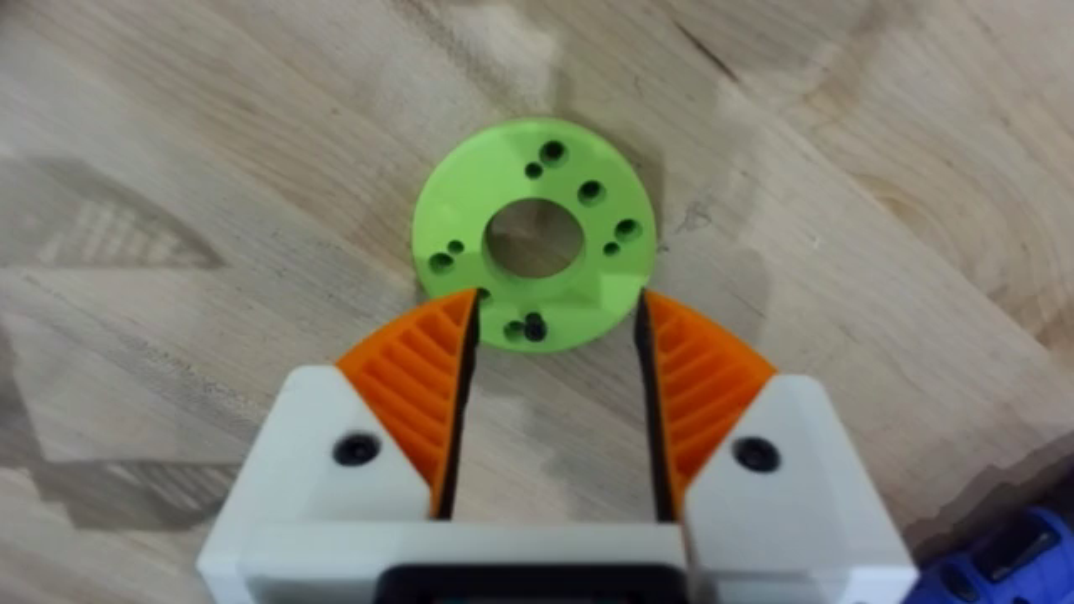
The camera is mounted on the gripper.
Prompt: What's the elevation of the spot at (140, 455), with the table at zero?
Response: 0.0 inches

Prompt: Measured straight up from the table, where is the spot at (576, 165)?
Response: 0.8 inches

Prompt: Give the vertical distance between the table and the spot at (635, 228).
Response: 0.6 inches

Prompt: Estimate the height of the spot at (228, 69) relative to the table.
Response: 0.0 inches

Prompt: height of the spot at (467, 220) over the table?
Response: 0.8 inches

